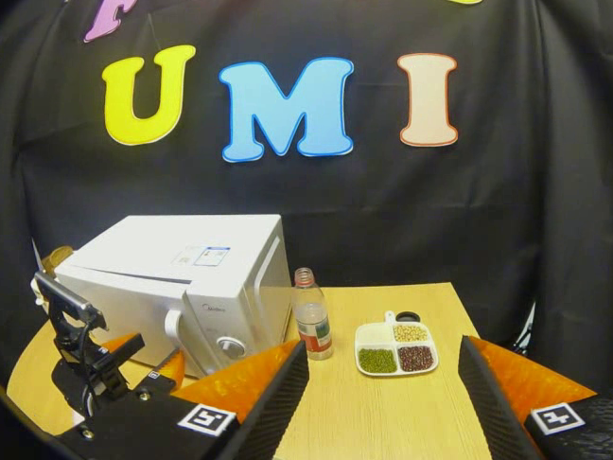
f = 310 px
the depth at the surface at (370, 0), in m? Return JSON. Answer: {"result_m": 0.598}
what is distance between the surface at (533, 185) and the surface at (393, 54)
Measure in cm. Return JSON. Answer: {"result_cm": 57.9}
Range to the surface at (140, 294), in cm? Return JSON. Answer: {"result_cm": 39.2}
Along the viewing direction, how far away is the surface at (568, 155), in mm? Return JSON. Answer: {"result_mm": 529}
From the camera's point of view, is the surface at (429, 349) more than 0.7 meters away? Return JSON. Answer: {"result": false}
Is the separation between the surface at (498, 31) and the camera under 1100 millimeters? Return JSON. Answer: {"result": true}
